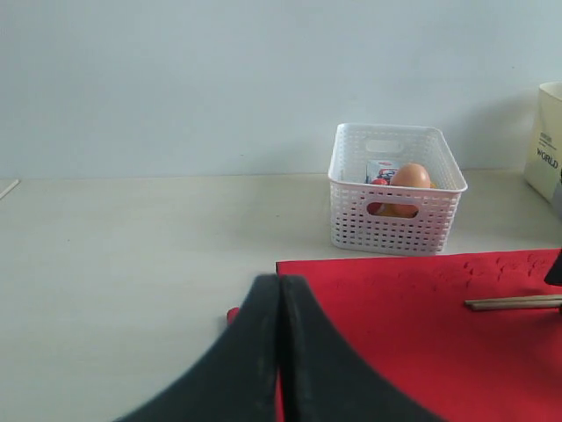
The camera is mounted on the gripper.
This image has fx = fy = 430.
Between pixel (449, 392) and pixel (376, 165), the greater distance from the camera belongs to pixel (376, 165).
Out of pixel (118, 242) and pixel (260, 326), the one further from the camera is pixel (118, 242).
The direct distance between pixel (366, 323) and pixel (376, 165) works out to 287 mm.
The 3D distance between pixel (440, 117) and pixel (260, 326) comes to 648 mm.
Of pixel (469, 39) and pixel (366, 323), the lower depth value goes to pixel (366, 323).
